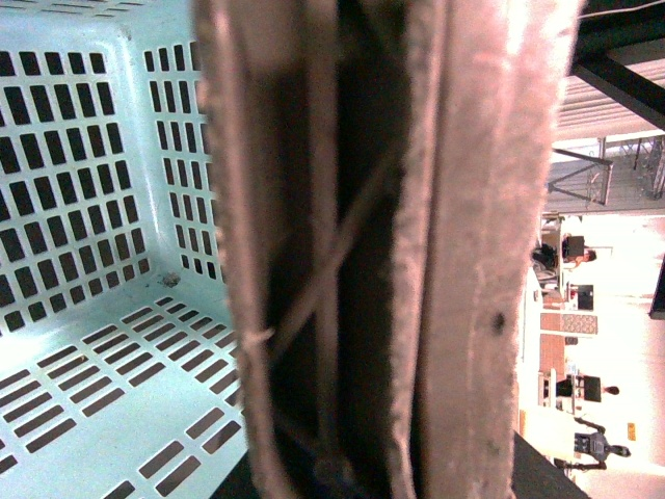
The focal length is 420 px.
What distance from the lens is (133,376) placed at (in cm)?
10.3

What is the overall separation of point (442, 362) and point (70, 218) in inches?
4.07

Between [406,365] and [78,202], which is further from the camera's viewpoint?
[78,202]

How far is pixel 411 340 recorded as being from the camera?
0.167 ft

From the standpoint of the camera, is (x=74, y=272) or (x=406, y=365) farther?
(x=74, y=272)

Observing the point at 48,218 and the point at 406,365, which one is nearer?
the point at 406,365

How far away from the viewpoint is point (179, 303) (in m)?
0.13

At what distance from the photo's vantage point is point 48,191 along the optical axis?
4.10 inches

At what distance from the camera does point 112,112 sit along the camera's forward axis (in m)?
0.11

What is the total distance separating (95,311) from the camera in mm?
119

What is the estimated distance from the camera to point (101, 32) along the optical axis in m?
0.11

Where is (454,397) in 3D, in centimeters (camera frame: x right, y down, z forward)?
(1.6, 1.9, 5.5)

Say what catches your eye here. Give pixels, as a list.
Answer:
- close handle (478, 261)

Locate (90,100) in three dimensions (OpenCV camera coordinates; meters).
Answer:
(-0.063, -0.040, 0.108)

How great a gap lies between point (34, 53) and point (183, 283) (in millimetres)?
70

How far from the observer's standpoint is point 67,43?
0.333 feet

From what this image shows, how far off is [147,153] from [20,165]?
0.03 m

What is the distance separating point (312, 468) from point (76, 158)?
0.323 feet
